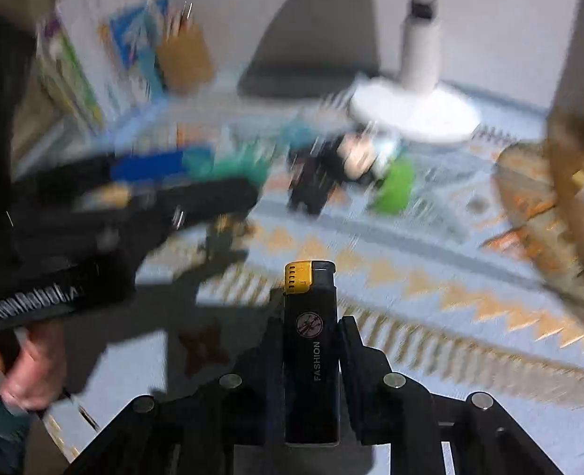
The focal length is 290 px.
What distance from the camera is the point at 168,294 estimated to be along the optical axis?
209 millimetres

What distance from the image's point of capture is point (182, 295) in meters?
0.207

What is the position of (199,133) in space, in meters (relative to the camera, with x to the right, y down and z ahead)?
(-0.124, -0.139, 0.355)

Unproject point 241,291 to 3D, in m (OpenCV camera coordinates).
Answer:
(-0.036, 0.038, 0.201)

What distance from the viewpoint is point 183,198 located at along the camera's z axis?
9.8cm

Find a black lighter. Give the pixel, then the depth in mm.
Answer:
(308, 350), 109 mm

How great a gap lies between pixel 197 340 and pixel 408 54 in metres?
0.364

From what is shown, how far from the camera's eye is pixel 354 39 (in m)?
0.355

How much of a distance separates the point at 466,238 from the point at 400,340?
10.0 centimetres

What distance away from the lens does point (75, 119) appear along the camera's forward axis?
16.27 inches

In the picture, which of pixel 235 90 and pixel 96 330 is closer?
pixel 96 330

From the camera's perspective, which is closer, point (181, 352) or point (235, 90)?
point (181, 352)

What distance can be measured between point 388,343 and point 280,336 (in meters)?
0.090

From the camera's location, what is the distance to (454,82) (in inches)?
12.90

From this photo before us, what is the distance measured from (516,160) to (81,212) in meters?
0.366

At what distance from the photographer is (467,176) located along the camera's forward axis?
23.7 centimetres

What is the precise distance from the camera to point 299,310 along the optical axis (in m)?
0.118

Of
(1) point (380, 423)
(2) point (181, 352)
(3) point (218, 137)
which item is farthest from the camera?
(3) point (218, 137)
